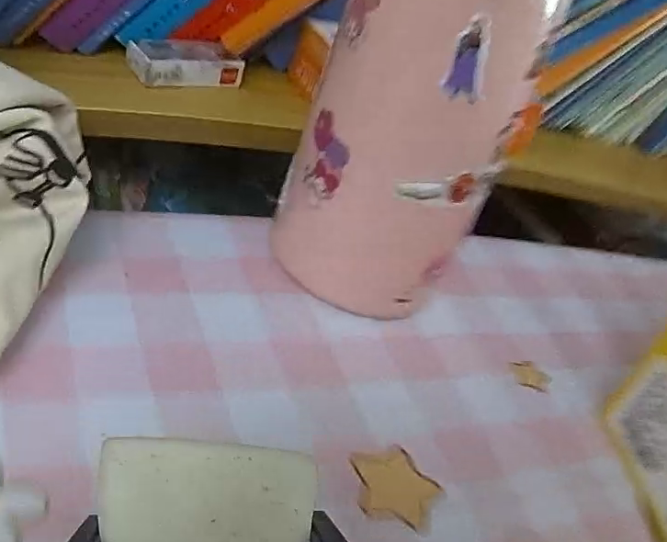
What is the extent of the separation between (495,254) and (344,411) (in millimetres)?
179

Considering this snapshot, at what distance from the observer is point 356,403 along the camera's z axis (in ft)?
0.860

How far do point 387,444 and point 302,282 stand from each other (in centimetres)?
8.7

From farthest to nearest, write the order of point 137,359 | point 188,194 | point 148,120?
1. point 188,194
2. point 148,120
3. point 137,359

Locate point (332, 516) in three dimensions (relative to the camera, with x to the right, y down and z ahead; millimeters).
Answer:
(1, 81, 218)

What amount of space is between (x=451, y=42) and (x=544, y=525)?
0.182 metres

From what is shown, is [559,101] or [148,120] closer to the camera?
[148,120]

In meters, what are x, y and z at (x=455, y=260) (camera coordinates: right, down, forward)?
(0.067, -0.007, 0.373)

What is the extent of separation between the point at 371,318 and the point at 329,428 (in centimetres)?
7.2

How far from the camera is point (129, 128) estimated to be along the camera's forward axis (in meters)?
0.309

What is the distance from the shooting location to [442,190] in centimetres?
27.1

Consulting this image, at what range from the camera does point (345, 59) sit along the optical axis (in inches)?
10.30

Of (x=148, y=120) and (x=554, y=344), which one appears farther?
(x=554, y=344)

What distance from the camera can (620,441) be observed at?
0.296 meters

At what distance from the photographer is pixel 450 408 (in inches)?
11.00

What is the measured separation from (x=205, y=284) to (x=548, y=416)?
0.540 feet

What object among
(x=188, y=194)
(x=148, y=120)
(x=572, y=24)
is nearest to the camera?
(x=148, y=120)

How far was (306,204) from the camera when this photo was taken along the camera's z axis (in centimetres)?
29.4

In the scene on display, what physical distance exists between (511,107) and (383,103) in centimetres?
5.0

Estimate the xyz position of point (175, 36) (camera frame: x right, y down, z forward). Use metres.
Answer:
(-0.082, -0.131, 0.355)

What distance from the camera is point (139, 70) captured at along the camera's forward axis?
331 millimetres

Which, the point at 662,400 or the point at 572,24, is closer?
the point at 662,400

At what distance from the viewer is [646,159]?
54.9cm
